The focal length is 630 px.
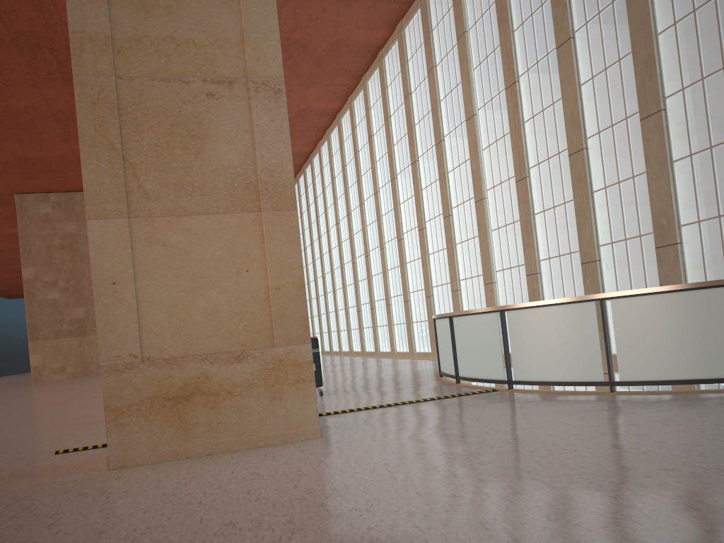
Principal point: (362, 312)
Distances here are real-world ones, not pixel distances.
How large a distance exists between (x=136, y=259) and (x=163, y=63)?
2.96 meters

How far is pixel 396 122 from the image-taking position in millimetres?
34698

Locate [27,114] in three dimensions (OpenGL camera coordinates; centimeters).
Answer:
(-2111, 1251, -3946)

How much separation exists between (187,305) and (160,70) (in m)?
3.50

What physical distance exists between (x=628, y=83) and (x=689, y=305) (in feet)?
32.4

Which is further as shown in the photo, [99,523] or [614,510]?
[99,523]

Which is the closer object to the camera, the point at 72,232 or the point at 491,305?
the point at 491,305

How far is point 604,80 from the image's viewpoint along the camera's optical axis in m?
18.4

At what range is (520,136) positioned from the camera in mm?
22737

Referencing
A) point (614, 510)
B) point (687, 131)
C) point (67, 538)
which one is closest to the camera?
point (614, 510)

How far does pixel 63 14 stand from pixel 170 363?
2659cm

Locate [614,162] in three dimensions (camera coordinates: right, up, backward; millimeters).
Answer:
(7392, 4406, -18348)

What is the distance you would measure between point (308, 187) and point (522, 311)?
4703 cm

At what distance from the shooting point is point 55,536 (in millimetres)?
5653

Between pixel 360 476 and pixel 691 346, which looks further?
pixel 691 346

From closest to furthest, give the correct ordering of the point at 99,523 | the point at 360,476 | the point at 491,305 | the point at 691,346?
1. the point at 99,523
2. the point at 360,476
3. the point at 691,346
4. the point at 491,305

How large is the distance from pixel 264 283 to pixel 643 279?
12459mm

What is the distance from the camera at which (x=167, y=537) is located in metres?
5.28

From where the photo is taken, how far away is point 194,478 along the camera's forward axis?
298 inches

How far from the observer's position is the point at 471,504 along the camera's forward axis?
17.4 ft

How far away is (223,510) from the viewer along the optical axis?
19.5 ft

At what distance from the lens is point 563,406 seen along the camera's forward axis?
33.3 ft

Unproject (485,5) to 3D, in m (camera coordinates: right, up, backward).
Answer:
(4.83, 12.02, -24.49)
